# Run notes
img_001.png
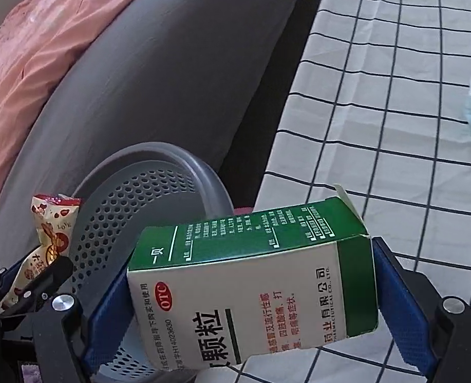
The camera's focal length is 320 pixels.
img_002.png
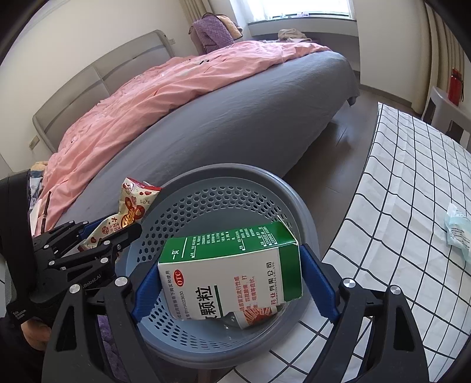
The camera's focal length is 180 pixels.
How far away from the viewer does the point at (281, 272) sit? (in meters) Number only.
0.091
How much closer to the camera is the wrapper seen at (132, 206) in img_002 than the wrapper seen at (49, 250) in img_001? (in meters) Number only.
0.054
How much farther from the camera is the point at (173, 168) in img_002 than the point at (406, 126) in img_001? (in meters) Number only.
0.096
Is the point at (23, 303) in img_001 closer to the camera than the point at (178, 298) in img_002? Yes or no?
No.
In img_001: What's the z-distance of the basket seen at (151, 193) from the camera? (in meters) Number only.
0.404
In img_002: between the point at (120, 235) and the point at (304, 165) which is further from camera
point at (304, 165)
